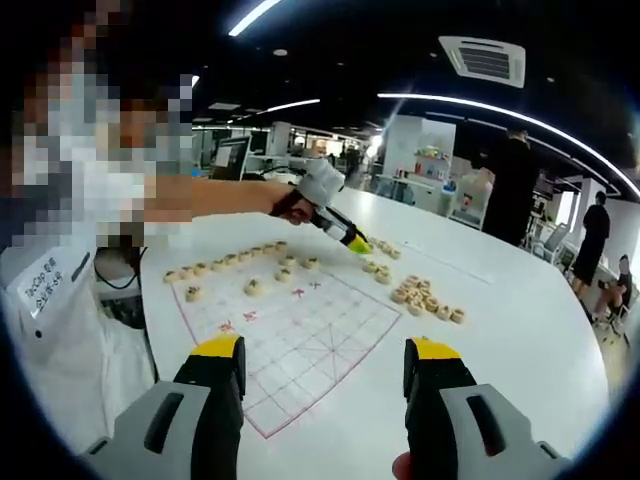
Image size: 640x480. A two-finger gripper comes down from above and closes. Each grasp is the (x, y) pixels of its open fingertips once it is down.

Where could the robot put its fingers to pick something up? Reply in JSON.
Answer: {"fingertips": [[182, 292], [206, 300]]}

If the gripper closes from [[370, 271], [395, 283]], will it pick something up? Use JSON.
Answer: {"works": false, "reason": "finger_hits_object"}

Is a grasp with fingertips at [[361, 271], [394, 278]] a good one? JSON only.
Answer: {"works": true}

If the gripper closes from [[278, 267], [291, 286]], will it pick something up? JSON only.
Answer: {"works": true}

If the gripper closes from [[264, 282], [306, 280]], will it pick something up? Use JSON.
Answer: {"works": false, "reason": "slips"}

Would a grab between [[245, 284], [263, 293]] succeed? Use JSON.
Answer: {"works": true}

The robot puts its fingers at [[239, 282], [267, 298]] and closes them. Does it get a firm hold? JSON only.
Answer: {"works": true}

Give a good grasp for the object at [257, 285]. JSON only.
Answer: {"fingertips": [[248, 279], [260, 299]]}

